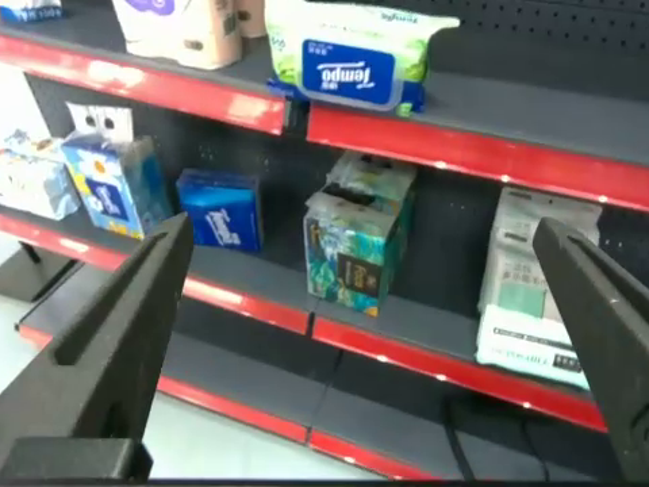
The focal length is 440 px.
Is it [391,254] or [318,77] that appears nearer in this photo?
[318,77]

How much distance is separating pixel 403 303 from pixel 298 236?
274 mm

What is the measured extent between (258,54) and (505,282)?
52.2 centimetres

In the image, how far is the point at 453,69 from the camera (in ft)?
1.93

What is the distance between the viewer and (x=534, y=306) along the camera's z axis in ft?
2.33

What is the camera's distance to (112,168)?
859 millimetres

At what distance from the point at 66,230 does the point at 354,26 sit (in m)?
0.89

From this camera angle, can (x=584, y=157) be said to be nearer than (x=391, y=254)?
Yes

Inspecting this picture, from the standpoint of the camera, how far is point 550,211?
0.79m

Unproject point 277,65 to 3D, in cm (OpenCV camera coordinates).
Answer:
(-5.1, -19.5, 48.9)

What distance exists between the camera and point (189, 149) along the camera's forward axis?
99.6cm

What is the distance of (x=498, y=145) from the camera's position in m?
0.46

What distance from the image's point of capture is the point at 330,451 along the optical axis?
1.07 m

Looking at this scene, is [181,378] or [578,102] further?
[181,378]

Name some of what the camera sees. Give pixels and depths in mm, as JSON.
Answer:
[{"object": "blue pack", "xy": [222, 210], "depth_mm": 863}, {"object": "teal box", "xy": [358, 244], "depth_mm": 682}]

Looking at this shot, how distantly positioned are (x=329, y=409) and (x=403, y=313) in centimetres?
41.3

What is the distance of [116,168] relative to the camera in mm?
855

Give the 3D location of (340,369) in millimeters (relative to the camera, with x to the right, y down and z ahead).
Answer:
(40, 328, 1145)
